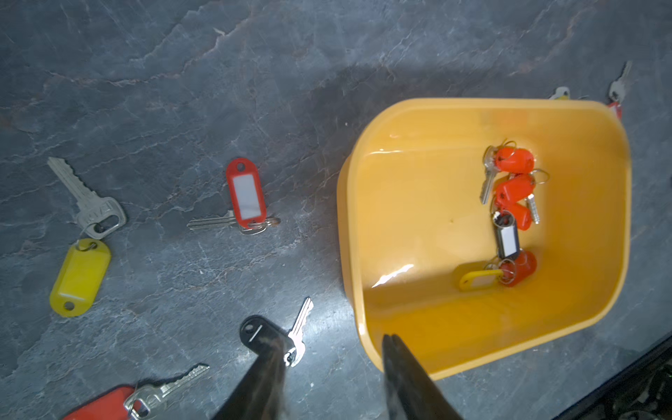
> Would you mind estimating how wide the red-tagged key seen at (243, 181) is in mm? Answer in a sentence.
The breadth of the red-tagged key seen at (243, 181) is about 22 millimetres.
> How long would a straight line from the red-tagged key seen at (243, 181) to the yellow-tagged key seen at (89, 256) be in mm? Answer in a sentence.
Measured point to point, the red-tagged key seen at (243, 181) and the yellow-tagged key seen at (89, 256) are 104 millimetres apart.
